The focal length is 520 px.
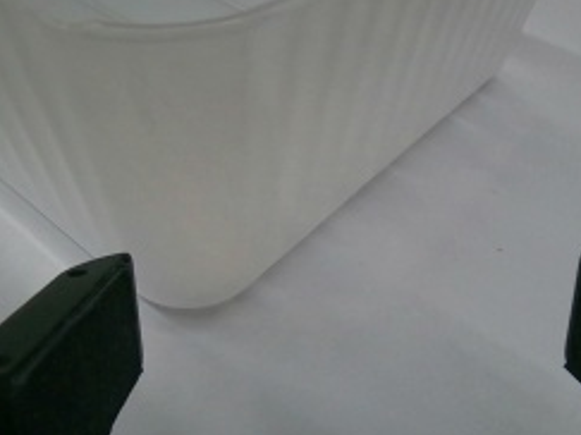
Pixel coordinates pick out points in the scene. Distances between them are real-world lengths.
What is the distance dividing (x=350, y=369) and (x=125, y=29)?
0.348 ft

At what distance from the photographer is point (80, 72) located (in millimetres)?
92

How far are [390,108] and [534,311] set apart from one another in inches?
3.21

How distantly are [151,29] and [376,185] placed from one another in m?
0.133

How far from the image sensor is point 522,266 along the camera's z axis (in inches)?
7.07

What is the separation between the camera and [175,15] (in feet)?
0.808

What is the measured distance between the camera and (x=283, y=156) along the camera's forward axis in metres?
0.126

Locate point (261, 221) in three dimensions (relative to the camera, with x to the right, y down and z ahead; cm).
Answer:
(-0.7, 0.1, 13.6)

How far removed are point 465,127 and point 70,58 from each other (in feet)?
0.605

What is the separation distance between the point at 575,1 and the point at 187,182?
35.1cm

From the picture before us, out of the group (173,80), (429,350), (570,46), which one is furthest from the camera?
(570,46)

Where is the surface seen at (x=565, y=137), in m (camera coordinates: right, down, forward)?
(0.127, -0.037, 0.237)

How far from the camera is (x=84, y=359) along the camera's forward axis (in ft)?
0.229

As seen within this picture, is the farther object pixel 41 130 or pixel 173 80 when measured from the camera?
pixel 41 130

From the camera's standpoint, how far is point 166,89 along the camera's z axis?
9.1cm

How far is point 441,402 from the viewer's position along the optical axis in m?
0.142

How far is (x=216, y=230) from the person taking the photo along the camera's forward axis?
12.5 centimetres

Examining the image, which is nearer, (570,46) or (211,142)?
(211,142)

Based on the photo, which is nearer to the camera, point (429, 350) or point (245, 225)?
point (245, 225)

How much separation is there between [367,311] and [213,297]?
0.048 m

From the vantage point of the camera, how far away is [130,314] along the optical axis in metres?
0.085

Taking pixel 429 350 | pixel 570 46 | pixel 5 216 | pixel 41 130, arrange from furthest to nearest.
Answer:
pixel 570 46 > pixel 5 216 > pixel 429 350 > pixel 41 130

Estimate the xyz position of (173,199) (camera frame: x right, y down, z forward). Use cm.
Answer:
(-2.5, -0.4, 11.4)
